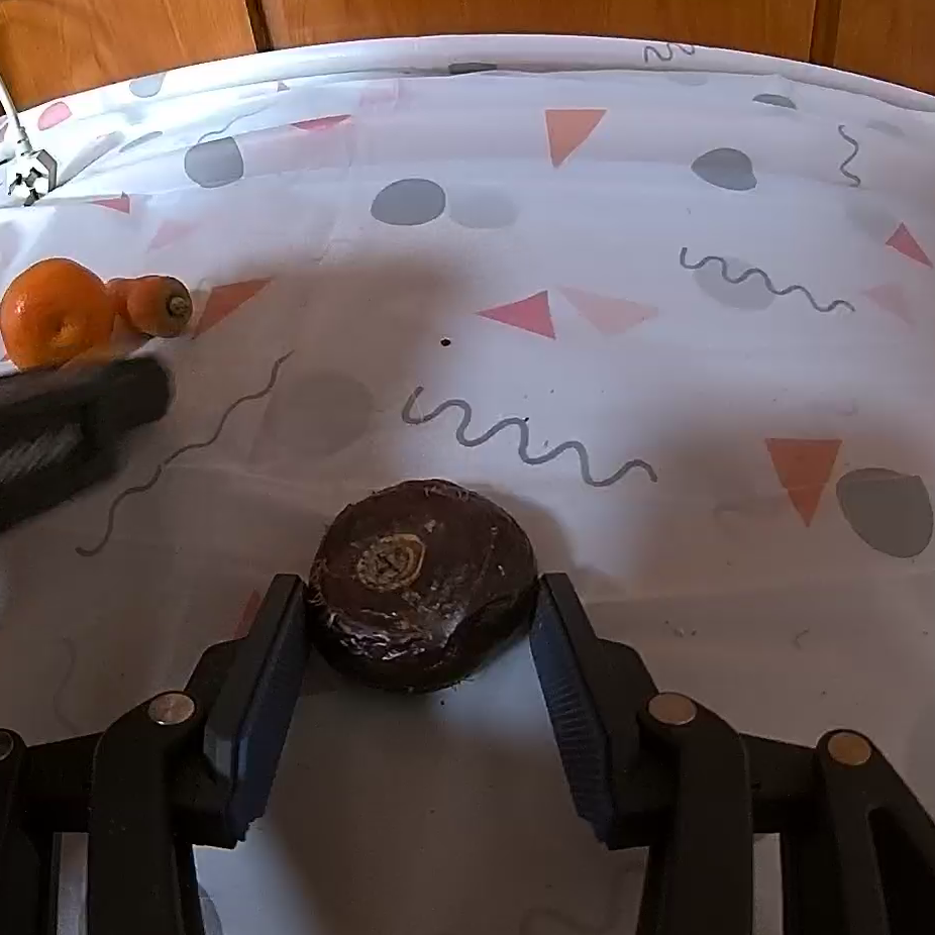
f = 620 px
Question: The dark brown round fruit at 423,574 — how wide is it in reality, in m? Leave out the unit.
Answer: 0.043

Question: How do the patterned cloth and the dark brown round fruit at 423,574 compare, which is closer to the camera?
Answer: dark brown round fruit

